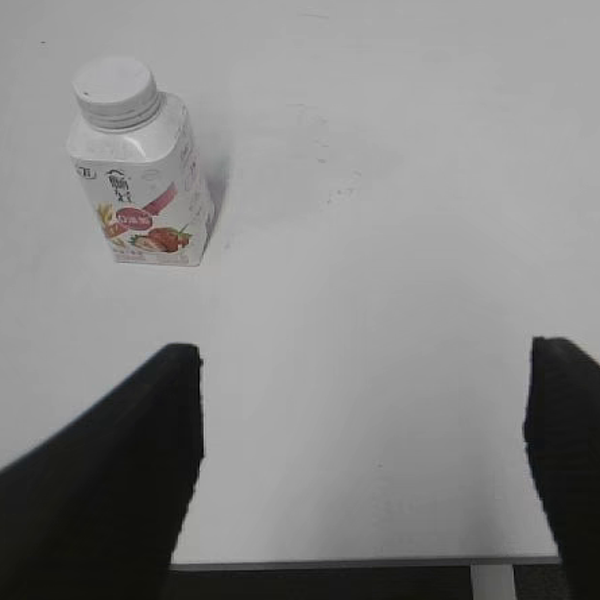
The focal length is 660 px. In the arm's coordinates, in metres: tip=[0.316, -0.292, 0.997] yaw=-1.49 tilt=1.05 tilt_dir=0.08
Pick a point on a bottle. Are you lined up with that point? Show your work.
Bottle: at (144, 189)
Going straight down, the gripper lands at: (357, 597)
Gap right in the picture ≈ -0.115 m
Gap up in the picture ≈ 0.189 m
Picture right, in the arm's axes = (cos(yaw), sin(yaw)) = (cos(-1.49), sin(-1.49)) = (0.081, -0.997)
Picture up, in the arm's axes = (-sin(yaw), cos(yaw)) = (0.997, 0.081)
Move = gap right × picture right + gap up × picture up = -0.115 × (0.081, -0.997) + 0.189 × (0.997, 0.081) = (0.179, 0.130) m
Goal = tip + move = (0.316, -0.292) + (0.179, 0.130) = (0.495, -0.162) m
Length of the move = √(0.179² + 0.130²) = 0.221 m
Lined up (within 0.02 m)? 0.221 ≥ 0.02, so no
